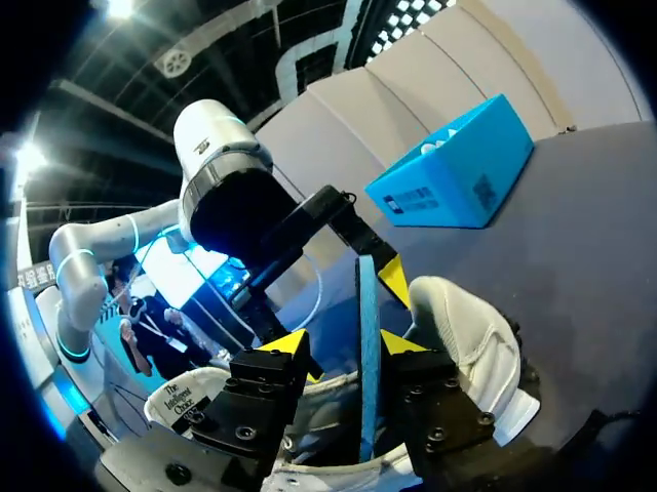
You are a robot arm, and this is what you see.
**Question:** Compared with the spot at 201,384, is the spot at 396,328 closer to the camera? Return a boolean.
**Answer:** False

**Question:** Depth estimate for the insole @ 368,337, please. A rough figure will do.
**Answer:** Roughly 0.08 metres

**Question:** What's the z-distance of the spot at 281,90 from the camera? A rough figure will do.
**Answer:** Roughly 4.33 metres

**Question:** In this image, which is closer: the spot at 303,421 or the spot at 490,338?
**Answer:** The spot at 490,338

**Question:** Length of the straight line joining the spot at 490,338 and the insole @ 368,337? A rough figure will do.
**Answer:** Roughly 0.06 metres

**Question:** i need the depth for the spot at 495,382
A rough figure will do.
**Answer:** Roughly 0.07 metres

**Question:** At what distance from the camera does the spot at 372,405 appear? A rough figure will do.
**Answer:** Roughly 0.07 metres

